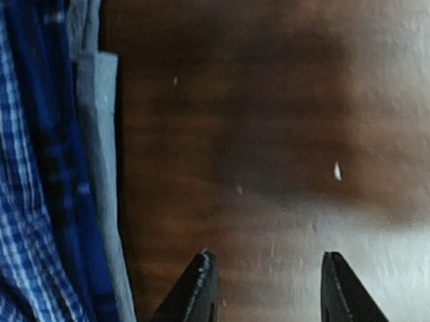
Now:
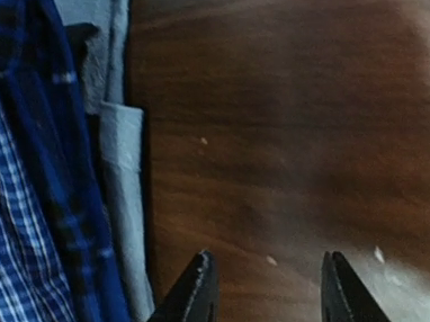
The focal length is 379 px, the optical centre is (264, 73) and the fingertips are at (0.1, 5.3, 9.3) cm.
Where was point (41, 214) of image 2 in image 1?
[29, 140]
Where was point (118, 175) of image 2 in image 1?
[94, 118]
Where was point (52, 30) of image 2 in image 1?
out of view
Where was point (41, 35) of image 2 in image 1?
out of view
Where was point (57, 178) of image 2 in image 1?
[46, 105]
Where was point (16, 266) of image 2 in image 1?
[4, 189]
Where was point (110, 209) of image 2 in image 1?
[87, 150]
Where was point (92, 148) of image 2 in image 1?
[73, 88]
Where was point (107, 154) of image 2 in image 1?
[83, 98]
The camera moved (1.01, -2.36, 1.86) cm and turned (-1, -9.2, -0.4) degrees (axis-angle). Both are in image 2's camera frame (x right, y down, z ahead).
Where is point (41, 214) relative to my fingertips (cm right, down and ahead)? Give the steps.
Same point in image 1: (29, 140)
Lens distortion: too large to triangulate
Estimated depth ≈ 9.4 cm
Right of the camera ≈ -6.7 cm
Down from the camera ≈ 4.2 cm
From the fingertips = (right, down, depth) − fingertips = (-6.7, 4.2, 9.4) − (0.1, 5.3, 9.3) = (-6.8, -1.1, 0.1) cm
Between the fingers? no
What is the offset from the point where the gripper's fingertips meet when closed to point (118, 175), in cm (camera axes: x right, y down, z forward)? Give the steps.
Same point in image 1: (94, 118)
Lens distortion: noticeable, but triangulation still works here
Without the rotation = (94, 118) rotated by (1, 9.2, 0.4) degrees = (163, 108)
Shift in y = 108 − 175 = -67 px
Pixels from centre = 108 − 73 = 35 px
Depth = (focal length × move down − pixels from centre × move ahead) ÷ shift = (379 × (-2.36) − 35 × 1.86) ÷ (-67) = (-894.44 − 65.1) ÷ (-67) = -959.54 ÷ (-67) = 14.3 cm
Right of the camera ≈ -6.0 cm
Down from the camera ≈ 4.2 cm
From the fingertips = (right, down, depth) − fingertips = (-6.0, 4.2, 14.3) − (0.1, 5.3, 9.3) = (-6.1, -1.1, 5.0) cm
Between the fingers? no
